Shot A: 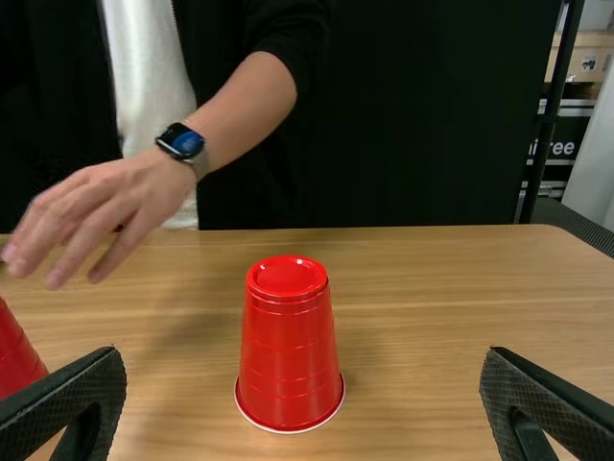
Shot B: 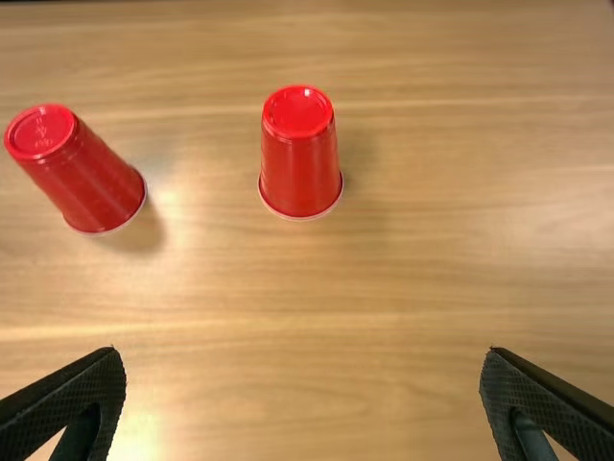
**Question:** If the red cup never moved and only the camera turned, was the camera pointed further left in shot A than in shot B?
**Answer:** yes

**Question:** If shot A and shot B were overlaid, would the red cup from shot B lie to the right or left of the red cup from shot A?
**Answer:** left

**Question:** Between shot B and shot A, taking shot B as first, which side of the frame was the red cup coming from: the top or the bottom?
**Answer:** the top

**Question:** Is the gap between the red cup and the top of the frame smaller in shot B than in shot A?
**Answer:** yes

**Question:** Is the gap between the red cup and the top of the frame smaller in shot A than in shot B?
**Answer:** no

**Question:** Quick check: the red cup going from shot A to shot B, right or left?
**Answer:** left

